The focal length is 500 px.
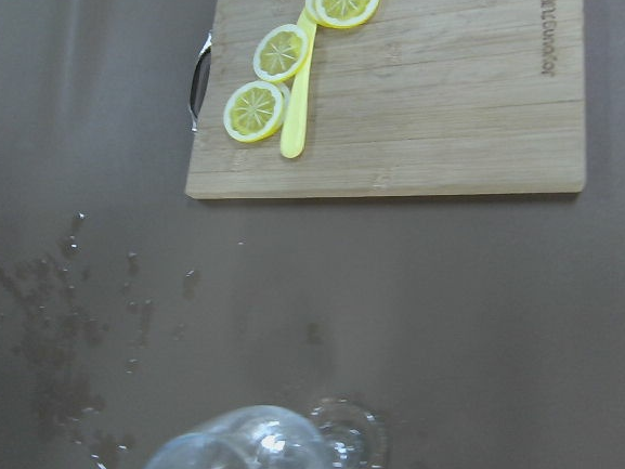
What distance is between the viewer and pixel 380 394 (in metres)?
0.37

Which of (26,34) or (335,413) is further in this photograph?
(26,34)

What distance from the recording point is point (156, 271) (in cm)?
47.5

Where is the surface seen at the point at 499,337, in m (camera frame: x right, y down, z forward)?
(0.133, 0.073, 0.355)

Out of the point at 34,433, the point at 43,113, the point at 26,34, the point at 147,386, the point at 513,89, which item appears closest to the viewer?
the point at 513,89

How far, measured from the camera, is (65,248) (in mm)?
523

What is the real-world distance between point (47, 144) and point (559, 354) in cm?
55.6

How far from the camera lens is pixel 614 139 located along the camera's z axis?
1.185 feet

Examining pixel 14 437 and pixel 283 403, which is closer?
pixel 283 403

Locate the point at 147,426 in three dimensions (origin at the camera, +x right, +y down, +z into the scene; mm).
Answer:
(-144, 168, 437)

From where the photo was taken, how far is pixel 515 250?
36.6 cm

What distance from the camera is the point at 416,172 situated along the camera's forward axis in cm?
39.2

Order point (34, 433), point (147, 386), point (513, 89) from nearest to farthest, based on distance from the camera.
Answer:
point (513, 89) < point (147, 386) < point (34, 433)

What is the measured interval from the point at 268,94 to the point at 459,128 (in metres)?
0.17

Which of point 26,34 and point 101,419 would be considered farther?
point 26,34

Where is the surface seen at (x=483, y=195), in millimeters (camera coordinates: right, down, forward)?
(131, -30, 384)

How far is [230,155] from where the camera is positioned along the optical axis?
45.8cm

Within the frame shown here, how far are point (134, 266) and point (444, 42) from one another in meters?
0.34

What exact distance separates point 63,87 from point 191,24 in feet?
0.58

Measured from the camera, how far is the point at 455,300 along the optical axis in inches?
14.63

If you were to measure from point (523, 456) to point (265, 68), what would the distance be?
0.37 m

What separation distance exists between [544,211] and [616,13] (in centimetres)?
16.6

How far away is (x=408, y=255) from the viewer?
0.39 m
